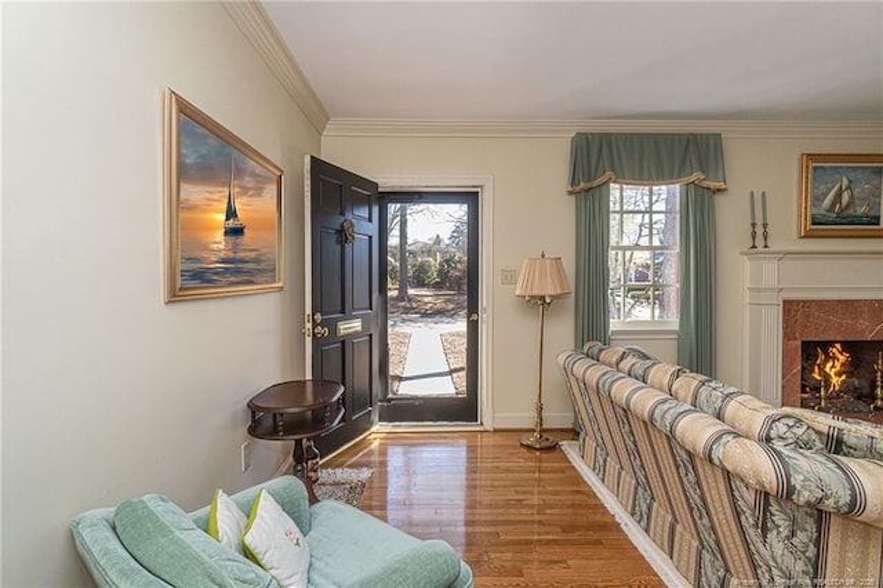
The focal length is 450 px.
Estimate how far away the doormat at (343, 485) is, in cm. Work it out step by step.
Edge pixels: (314, 485), (366, 485)
True span ≈ 33.1 cm
Span in pixels = 366 - 314 = 52 px
Distance from the camera = focal length · true span / span in pixels = 450 · 33.1 / 52 = 286.4 cm
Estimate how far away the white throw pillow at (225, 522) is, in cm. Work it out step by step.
Edge pixels: (218, 489), (244, 555)
True span ≈ 19.4 cm
Span in pixels = √((244 - 218)² + (555 - 489)²) = 71 px
Distance from the camera = focal length · true span / span in pixels = 450 · 19.4 / 71 = 123.0 cm
